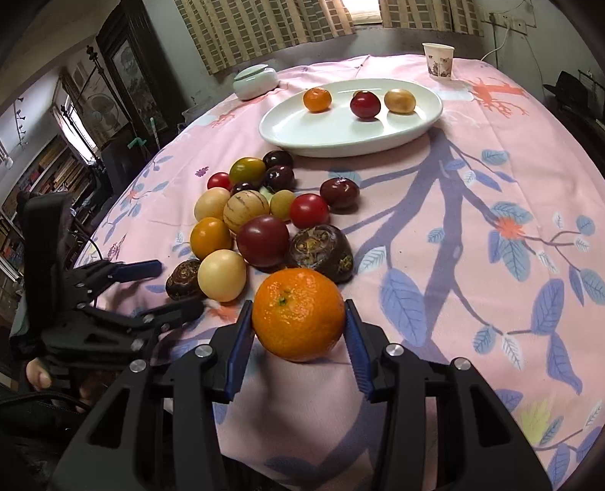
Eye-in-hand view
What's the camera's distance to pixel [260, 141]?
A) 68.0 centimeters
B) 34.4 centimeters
B
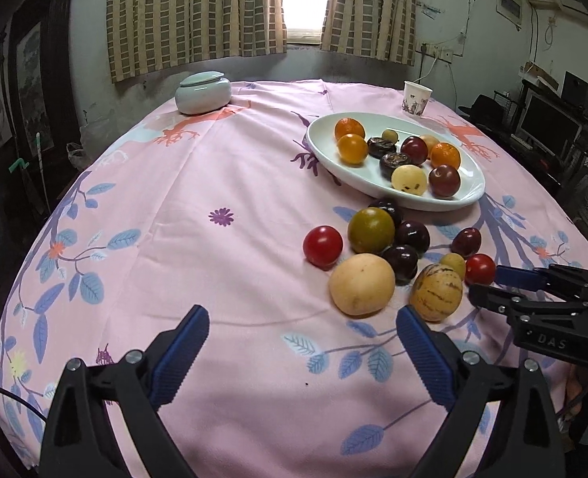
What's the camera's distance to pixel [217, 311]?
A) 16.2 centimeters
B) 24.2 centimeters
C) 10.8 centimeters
A
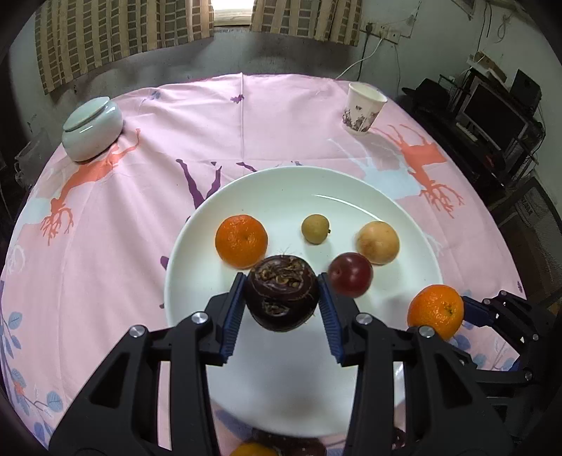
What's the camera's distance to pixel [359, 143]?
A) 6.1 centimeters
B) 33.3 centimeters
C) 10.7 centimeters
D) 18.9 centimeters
B
